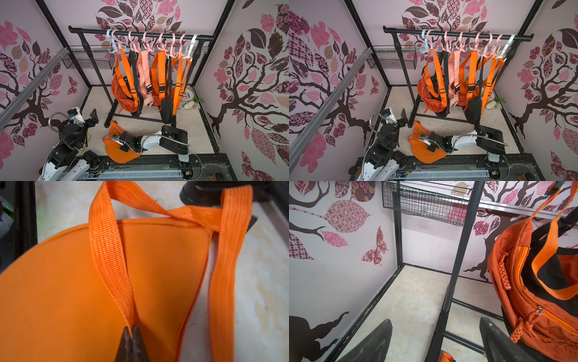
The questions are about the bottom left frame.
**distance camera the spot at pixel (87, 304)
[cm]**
About 9.9 centimeters.

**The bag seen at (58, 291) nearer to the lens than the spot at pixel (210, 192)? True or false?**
True

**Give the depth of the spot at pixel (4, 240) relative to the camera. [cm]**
Around 11.5 centimeters.

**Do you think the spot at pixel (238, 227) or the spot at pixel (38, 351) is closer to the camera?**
That would be the spot at pixel (38, 351).

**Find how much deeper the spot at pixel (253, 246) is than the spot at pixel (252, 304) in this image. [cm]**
Approximately 2.6 centimeters.

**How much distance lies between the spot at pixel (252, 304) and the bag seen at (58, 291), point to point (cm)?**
That's roughly 20.3 centimeters.

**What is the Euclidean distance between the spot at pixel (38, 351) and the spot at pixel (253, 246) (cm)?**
Roughly 25.9 centimeters in a straight line.

